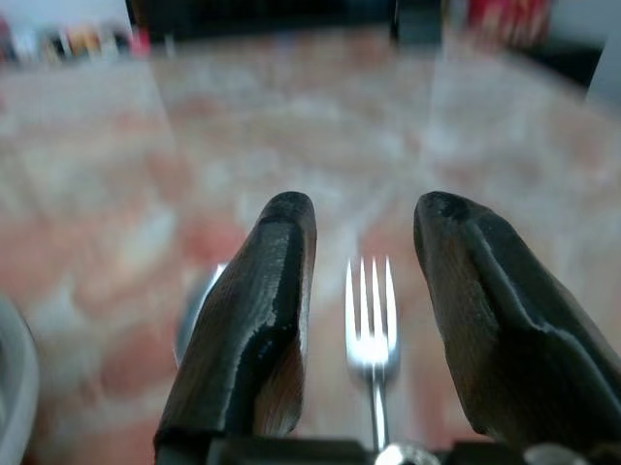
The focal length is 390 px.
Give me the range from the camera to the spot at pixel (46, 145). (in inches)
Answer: It's about 16.1 inches away.
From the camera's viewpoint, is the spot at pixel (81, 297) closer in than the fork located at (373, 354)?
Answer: No.
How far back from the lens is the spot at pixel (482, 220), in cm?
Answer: Depth: 7.3 centimeters.
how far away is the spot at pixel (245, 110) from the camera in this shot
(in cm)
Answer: It's roughly 44.0 centimeters from the lens.
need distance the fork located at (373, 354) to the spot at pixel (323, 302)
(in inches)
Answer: About 1.5 inches, straight-line.
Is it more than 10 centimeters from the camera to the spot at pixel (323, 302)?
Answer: Yes.
